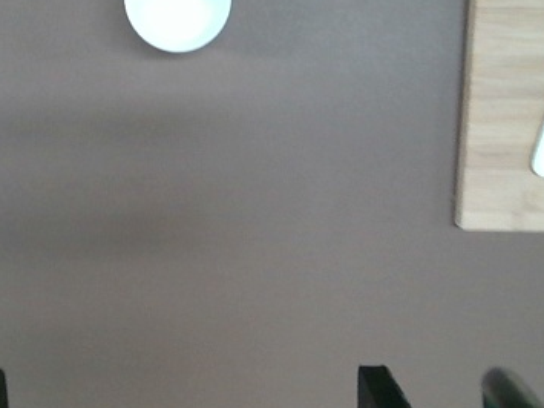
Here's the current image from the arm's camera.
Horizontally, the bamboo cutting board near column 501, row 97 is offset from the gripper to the right.
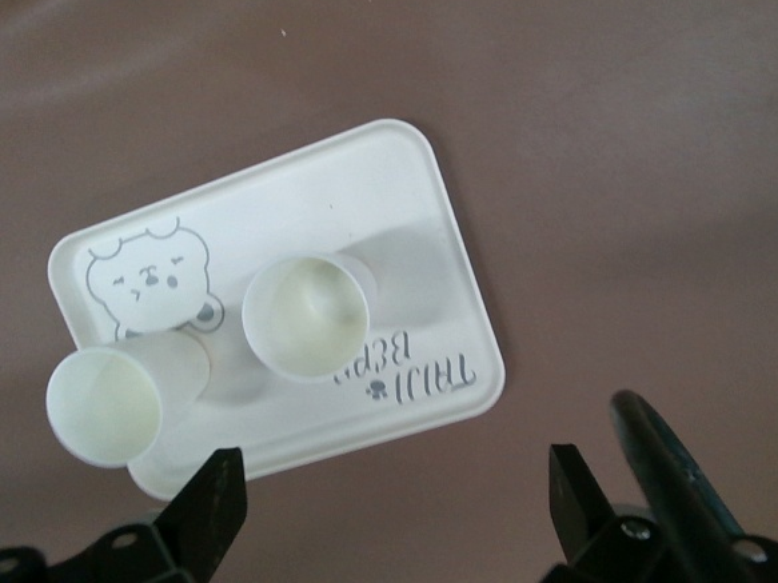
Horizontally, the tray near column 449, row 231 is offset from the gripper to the right.
